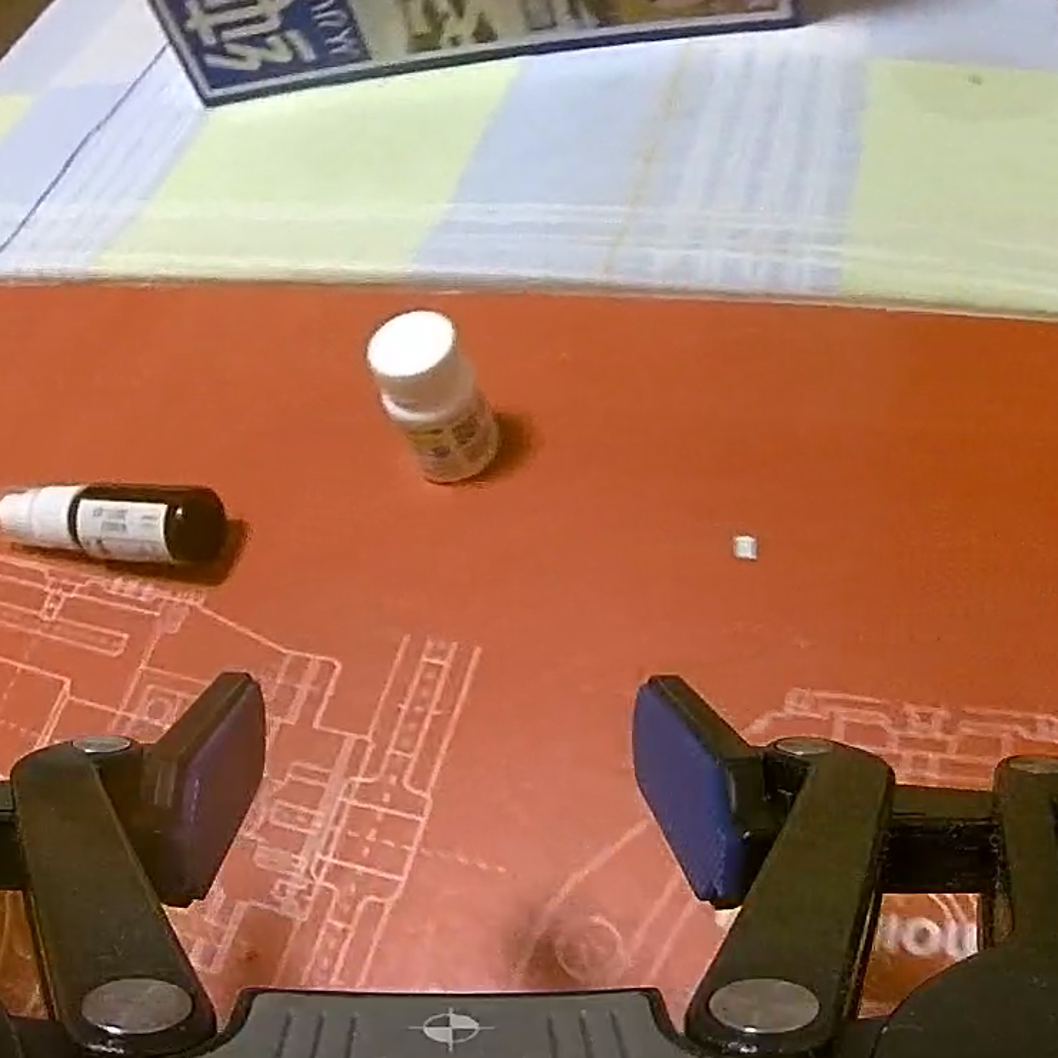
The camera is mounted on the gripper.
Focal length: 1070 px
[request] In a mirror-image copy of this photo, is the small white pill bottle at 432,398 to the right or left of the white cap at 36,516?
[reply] left
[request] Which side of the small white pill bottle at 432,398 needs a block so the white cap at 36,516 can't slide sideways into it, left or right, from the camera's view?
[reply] left
